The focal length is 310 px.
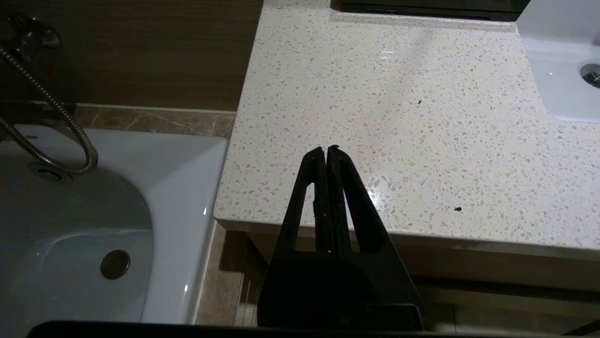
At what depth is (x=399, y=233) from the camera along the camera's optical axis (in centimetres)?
25.6

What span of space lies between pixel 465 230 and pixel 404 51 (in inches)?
8.39

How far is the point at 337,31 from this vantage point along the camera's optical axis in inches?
14.41

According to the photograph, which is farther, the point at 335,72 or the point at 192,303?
the point at 192,303

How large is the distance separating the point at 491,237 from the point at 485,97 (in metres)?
0.153

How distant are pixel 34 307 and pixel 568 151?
0.829m

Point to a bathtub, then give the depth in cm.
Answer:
[93,225], 61.8 cm

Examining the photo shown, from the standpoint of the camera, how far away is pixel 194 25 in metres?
0.448

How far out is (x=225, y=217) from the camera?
266mm

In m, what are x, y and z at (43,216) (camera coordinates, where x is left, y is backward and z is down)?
(0.516, -0.598, 0.087)

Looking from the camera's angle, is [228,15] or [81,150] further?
[81,150]

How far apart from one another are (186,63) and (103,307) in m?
0.461

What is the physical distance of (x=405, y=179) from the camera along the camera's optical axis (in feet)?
0.906

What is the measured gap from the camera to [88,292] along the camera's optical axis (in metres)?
0.555

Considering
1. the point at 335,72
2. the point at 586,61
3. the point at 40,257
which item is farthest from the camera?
the point at 40,257

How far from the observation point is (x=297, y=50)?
354mm

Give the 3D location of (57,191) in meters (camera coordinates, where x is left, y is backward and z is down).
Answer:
(0.482, -0.593, 0.037)

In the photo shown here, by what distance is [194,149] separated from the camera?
22.13 inches
